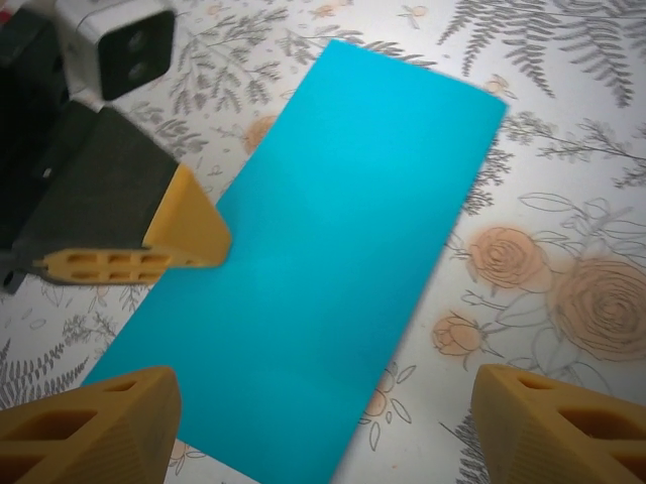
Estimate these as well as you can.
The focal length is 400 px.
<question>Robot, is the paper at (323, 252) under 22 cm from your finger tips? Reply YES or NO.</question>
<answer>YES</answer>
